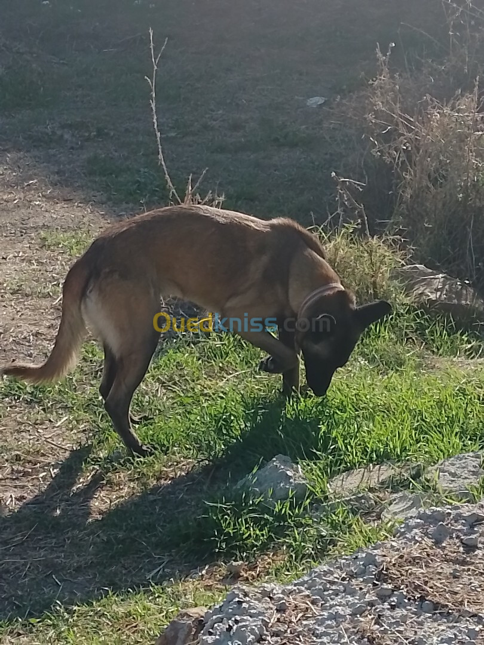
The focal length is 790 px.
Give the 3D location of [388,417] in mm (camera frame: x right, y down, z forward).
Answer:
(807, 523, 4352)

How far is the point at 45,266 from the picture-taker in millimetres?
6566

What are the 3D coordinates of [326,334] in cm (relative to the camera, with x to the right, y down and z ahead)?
(49, 7, 459)

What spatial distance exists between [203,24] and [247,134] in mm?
4973

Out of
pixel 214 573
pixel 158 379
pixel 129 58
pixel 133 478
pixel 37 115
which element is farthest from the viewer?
pixel 129 58

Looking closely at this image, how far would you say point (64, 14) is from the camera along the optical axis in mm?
13711

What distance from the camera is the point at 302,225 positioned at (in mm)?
7254

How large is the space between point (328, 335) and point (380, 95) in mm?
3761

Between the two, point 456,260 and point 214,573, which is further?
point 456,260

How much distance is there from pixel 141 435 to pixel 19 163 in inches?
204

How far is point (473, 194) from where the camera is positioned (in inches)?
258

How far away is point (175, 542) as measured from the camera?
374 cm

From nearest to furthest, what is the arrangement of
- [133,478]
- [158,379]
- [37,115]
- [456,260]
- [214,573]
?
[214,573] < [133,478] < [158,379] < [456,260] < [37,115]

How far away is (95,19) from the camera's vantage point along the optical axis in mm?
13633

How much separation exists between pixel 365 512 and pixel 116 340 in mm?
1647

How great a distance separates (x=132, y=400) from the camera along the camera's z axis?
498 cm

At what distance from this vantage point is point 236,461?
4305 mm

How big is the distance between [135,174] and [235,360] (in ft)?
11.8

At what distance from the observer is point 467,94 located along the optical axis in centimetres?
706

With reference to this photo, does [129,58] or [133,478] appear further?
[129,58]

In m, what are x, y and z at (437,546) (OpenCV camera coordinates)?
(0.73, 0.83, 2.94)

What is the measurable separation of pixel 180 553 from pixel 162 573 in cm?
15

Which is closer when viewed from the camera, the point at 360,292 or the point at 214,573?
the point at 214,573
